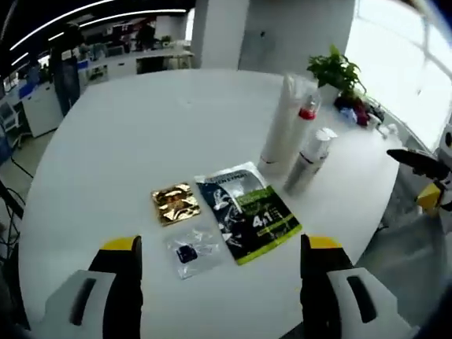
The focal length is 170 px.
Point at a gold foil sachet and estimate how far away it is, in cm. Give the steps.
Pixel: (176, 204)
Edge pixels: (157, 209), (194, 197)
Apparent size = sqrt((194 - 157)^2 + (209 - 197)^2) = 39 px
Actual size ≈ 5.9 cm
Depth = focal length * actual size / apparent size = 170 * 5.9 / 39 = 25.7 cm
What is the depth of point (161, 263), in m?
0.172
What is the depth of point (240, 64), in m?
2.993
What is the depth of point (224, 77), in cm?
83.3
